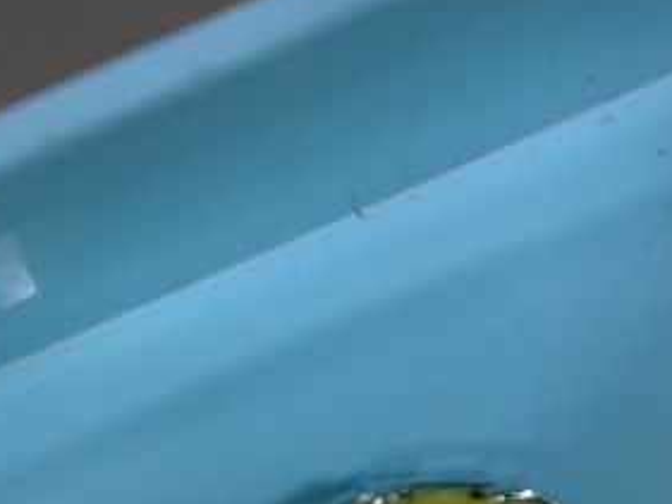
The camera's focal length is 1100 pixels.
How far is the surface at column 622, row 142 from the surface at column 379, row 223? No need to be exact.
Answer:
43 mm
What's the camera depth reading for the surface at column 379, row 223? No need to be exact.
Answer:
188 mm
Give me the depth of the surface at column 563, row 201. No need to be exact.
Answer:
188 mm
Could you estimate how far the surface at column 290, row 481 is from the camera? No need to be exact.
Answer:
188 mm
Can you tell how far the surface at column 290, row 261 is from the camera? No need to be exact.
Answer:
188 mm
